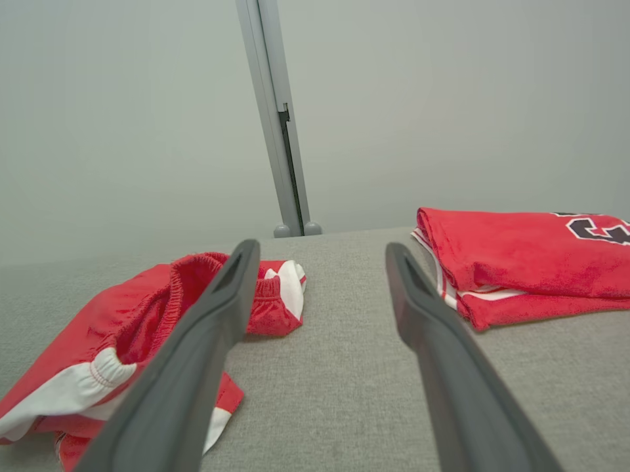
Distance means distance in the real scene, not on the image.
distance from pixel column 401, row 398 to pixel column 184, row 350 is roughly 18cm
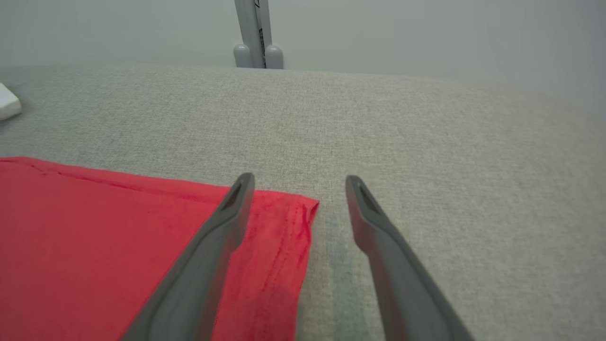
distance from pixel column 334, row 155 to pixel column 526, row 301 is roughly 14cm
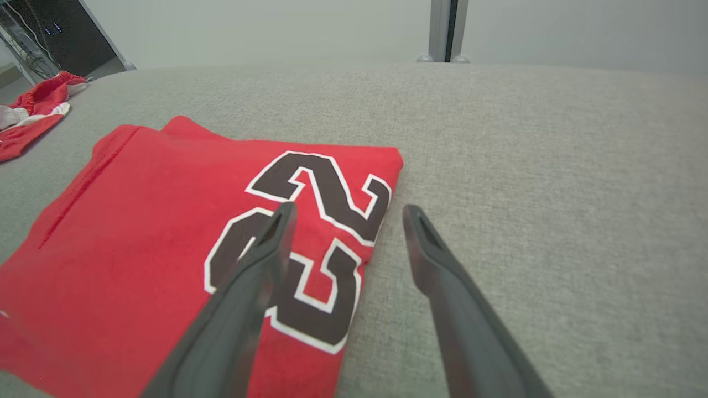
distance from pixel column 591, row 154 to pixel column 541, row 240 is roughly 8cm
